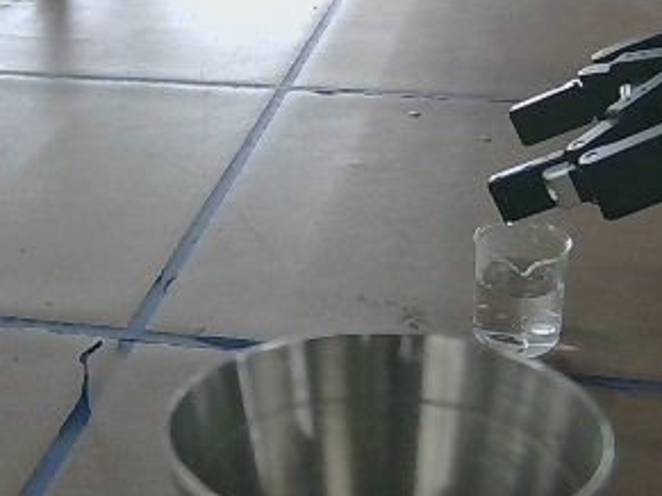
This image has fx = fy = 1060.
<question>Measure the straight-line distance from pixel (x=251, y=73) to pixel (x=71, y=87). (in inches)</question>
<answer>6.4 inches</answer>
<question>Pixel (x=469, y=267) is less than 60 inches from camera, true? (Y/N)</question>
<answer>Y</answer>
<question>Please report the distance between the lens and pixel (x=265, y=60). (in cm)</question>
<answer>99.4 centimetres</answer>
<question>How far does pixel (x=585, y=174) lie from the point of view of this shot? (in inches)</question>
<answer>17.2 inches</answer>
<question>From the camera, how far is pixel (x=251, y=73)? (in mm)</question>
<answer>961 millimetres</answer>
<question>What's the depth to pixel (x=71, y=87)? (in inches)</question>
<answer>36.7 inches</answer>
